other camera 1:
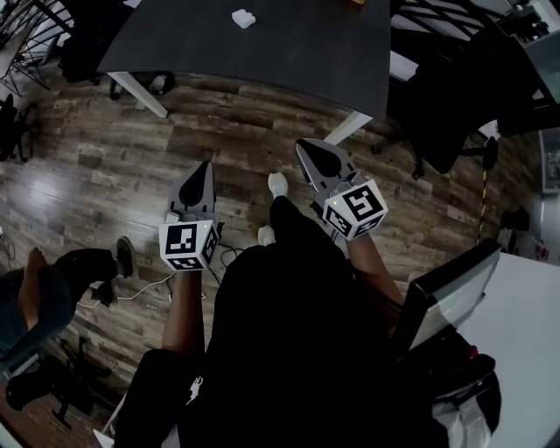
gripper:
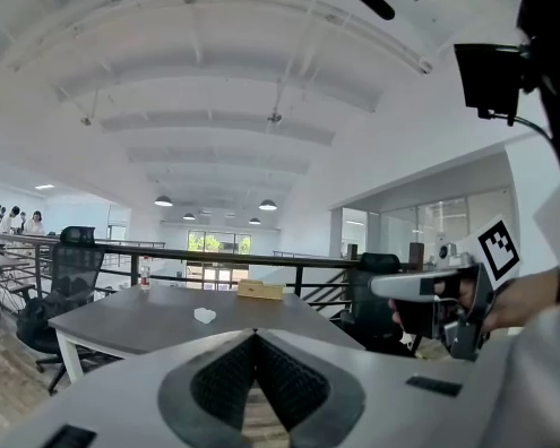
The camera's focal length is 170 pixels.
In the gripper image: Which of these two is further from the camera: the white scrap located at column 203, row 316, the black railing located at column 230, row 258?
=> black railing
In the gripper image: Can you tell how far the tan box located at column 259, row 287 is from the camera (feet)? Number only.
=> 3.5
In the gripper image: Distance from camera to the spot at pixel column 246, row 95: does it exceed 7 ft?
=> Yes.
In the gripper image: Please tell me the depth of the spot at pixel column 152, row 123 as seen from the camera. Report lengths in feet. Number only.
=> 9.7
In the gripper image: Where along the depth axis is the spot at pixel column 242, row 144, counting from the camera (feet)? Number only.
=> 14.1
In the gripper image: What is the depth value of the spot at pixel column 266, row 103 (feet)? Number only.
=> 10.0
